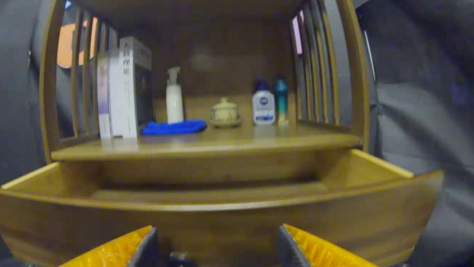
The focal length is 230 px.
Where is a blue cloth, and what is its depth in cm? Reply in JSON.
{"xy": [191, 125], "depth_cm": 54.0}
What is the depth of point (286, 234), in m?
0.130
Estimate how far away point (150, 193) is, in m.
0.420
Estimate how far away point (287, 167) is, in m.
0.459
